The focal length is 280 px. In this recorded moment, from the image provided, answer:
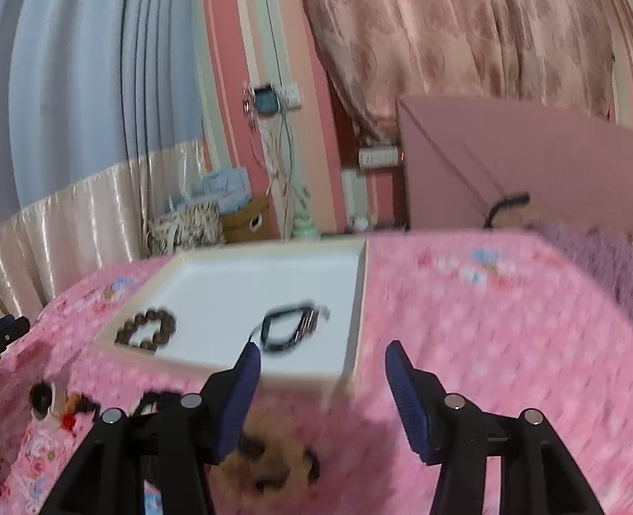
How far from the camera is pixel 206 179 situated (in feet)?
3.550

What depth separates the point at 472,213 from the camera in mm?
885

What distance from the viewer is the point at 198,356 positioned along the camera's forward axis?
0.280m

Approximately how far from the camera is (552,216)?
0.815 m

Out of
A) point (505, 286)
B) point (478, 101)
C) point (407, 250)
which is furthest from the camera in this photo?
point (478, 101)

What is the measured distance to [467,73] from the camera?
764 mm

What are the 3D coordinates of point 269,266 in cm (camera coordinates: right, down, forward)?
(-7.3, 1.3, 43.4)

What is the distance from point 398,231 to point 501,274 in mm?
722

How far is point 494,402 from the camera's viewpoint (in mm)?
169

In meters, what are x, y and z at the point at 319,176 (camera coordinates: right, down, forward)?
(0.009, -0.314, 1.075)

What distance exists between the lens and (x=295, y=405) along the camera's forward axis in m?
0.213

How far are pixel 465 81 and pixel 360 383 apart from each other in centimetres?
107.2

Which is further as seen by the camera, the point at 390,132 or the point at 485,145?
the point at 390,132

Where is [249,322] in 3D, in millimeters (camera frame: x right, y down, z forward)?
(-80, 76, 321)

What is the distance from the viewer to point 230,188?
1.062m

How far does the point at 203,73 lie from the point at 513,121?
1218 mm

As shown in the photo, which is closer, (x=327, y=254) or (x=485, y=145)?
(x=327, y=254)

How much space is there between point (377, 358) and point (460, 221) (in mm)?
831

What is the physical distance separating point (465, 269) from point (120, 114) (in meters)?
0.849

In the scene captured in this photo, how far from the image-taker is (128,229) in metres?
0.645

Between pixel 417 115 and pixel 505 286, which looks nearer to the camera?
pixel 505 286

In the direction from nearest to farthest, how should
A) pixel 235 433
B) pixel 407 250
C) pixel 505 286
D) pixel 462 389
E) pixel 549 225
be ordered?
pixel 235 433 → pixel 462 389 → pixel 505 286 → pixel 407 250 → pixel 549 225

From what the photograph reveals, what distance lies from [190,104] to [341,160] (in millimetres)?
674
